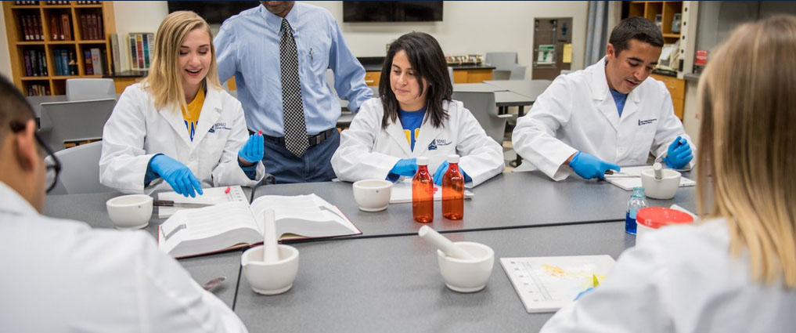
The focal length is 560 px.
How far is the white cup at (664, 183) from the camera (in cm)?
161.5
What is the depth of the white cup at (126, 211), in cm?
136.1
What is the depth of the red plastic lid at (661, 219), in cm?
119.9
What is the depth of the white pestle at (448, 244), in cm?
101.1
